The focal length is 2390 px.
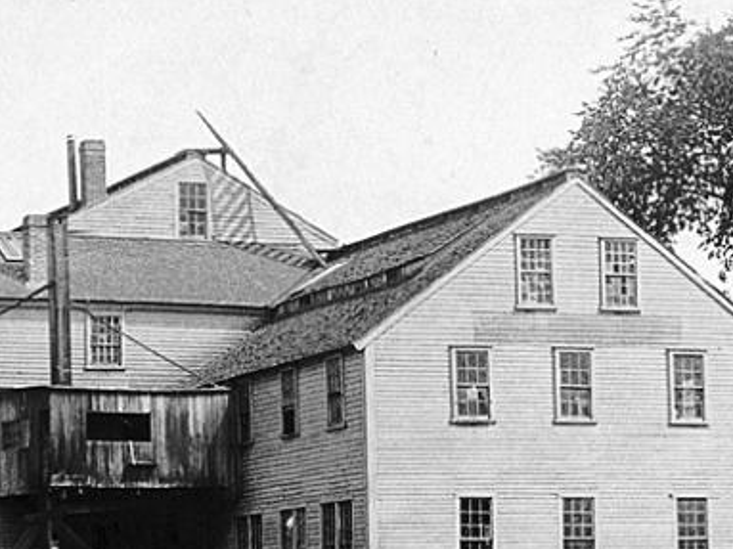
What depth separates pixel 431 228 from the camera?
54.7 metres

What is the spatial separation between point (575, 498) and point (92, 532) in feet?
43.6

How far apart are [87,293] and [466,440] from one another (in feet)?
39.5

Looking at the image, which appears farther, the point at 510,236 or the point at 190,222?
the point at 190,222

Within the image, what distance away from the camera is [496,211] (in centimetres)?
5178

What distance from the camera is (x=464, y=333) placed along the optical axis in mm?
49162

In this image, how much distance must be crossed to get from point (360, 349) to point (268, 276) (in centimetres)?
1173

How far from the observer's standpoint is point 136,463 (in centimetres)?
5211

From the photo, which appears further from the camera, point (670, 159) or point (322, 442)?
point (670, 159)

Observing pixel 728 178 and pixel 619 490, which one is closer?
pixel 619 490

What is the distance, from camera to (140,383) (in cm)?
5700

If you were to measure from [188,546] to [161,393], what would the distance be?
18.0 ft

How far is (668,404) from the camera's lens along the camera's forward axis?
50.5 m

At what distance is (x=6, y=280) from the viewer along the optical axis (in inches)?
2224

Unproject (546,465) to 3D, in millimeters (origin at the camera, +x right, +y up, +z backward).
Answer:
(3700, -3938, -49332)

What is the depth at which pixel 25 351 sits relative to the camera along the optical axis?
56.2 m

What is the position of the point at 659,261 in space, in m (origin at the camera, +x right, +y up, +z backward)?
(6.20, 0.28, -50.87)

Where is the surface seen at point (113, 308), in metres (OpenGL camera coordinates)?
(-6.02, -0.82, -56.89)

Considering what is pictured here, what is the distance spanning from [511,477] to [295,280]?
1218 centimetres

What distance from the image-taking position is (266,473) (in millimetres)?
52430

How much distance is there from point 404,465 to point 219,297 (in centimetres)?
1118
